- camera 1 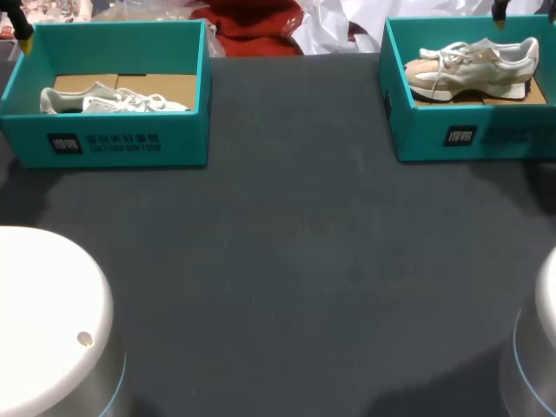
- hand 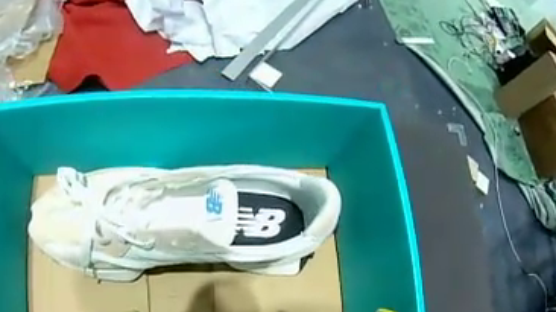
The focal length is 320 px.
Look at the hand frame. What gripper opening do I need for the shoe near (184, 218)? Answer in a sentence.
From the image, the width of the shoe near (184, 218) is estimated at 0.076 m.
